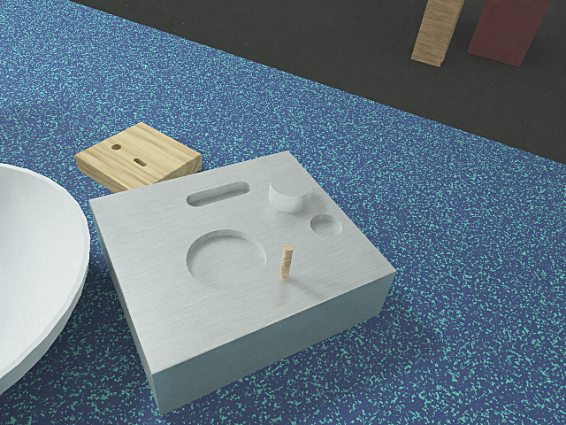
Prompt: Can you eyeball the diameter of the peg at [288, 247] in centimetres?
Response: roughly 0.5 cm

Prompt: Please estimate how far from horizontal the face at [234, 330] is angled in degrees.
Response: roughly 0°

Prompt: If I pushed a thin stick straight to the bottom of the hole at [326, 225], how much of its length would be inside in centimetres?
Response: roughly 0.5 cm

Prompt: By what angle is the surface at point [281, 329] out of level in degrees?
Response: roughly 90°

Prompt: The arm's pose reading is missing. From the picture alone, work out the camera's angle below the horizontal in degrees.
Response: roughly 43°

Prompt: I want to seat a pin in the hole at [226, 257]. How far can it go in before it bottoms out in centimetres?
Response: roughly 0.5 cm

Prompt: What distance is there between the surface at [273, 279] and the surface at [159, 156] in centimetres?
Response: roughly 16.7 cm

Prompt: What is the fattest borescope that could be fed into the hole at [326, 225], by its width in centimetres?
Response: roughly 2.0 cm

